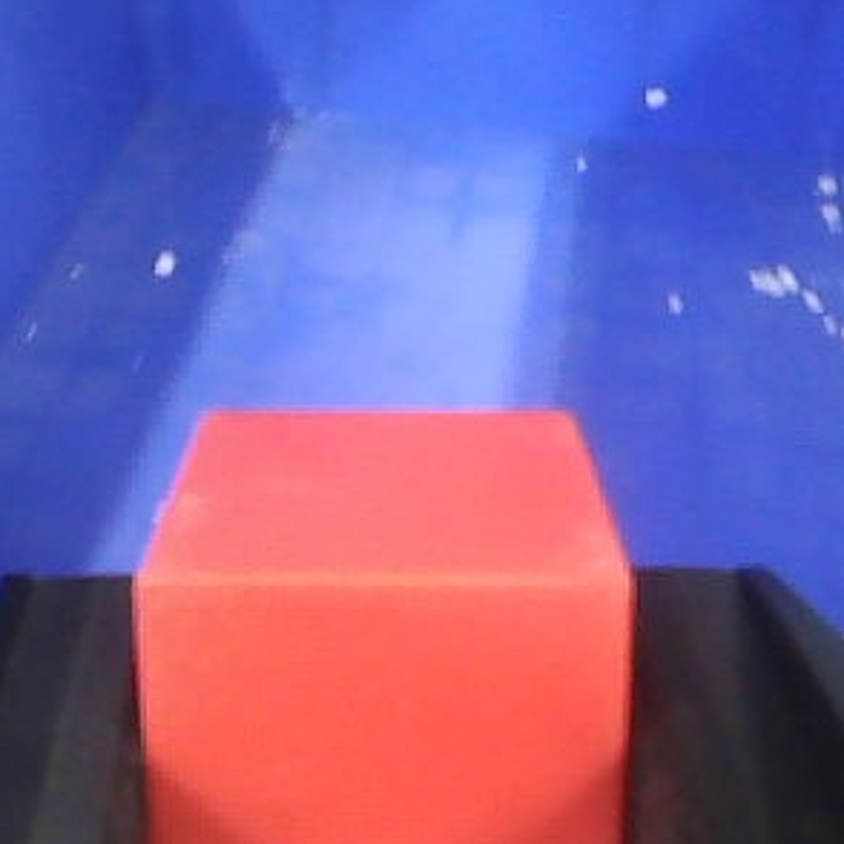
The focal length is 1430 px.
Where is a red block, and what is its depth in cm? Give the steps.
Pixel: (383, 693)
Opposite edges: (139, 703), (630, 703)
Size in the image = 630 - 139 = 491 px
True size ≈ 3.4 cm
Distance = focal length * true size / size in the image = 1430 * 3.4 / 491 = 9.9 cm
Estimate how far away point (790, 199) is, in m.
0.59
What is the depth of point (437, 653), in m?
0.10
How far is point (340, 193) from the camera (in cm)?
59.9
